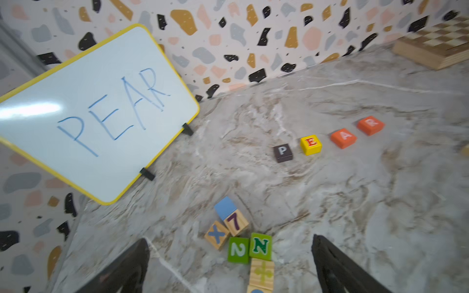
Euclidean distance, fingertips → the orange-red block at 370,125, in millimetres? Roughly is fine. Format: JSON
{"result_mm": 354}
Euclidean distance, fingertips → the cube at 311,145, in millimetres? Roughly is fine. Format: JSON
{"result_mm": 265}
